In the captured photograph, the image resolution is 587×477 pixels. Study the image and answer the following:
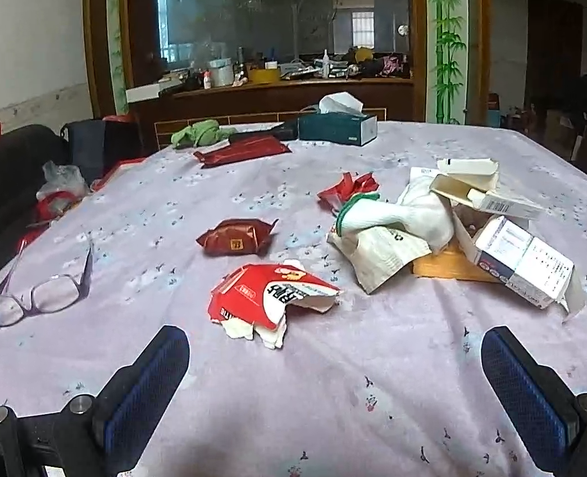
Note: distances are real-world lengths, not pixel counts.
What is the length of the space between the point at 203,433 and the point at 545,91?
212.24 inches

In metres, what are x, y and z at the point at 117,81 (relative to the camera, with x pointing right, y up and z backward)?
(-0.910, 0.767, -1.445)

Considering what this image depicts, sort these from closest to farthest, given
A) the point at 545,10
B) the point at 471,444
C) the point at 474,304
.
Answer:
1. the point at 471,444
2. the point at 474,304
3. the point at 545,10

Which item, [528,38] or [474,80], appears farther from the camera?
[528,38]

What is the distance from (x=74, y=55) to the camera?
4.512 feet

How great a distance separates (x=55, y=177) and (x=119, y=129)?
1.143ft

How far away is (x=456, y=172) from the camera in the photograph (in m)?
0.23

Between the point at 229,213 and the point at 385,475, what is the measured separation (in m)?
0.35

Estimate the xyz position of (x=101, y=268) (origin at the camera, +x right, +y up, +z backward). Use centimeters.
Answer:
(-21.2, -3.4, -33.7)

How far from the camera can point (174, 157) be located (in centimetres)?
68.9

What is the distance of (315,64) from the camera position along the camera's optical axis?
121.2 cm

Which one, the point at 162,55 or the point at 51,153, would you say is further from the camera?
the point at 162,55

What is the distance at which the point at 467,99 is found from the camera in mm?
1225

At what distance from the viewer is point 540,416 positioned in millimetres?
58

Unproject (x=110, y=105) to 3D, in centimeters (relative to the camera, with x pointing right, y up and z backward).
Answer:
(-96.1, 66.2, -151.1)

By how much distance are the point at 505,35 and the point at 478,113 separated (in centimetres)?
386.3

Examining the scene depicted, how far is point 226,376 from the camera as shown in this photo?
0.21m

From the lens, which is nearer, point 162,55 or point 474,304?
point 474,304

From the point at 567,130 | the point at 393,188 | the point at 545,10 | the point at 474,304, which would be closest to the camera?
the point at 474,304

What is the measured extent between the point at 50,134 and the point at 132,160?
16.35 inches

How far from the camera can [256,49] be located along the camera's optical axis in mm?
1296

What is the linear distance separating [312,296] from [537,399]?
0.18 m

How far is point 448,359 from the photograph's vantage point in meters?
0.20
